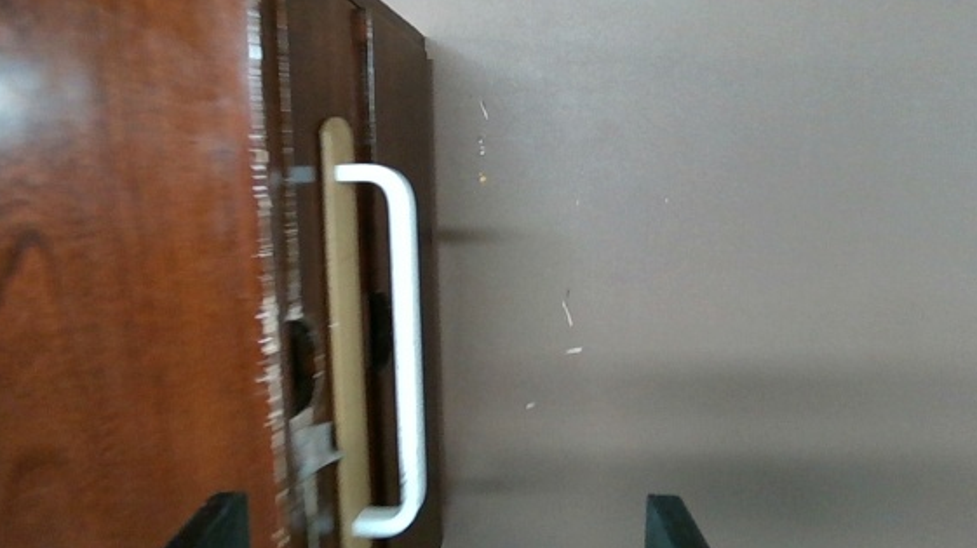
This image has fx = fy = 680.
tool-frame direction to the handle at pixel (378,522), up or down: down
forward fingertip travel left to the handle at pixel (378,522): 12 cm
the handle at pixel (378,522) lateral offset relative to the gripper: 4 cm left
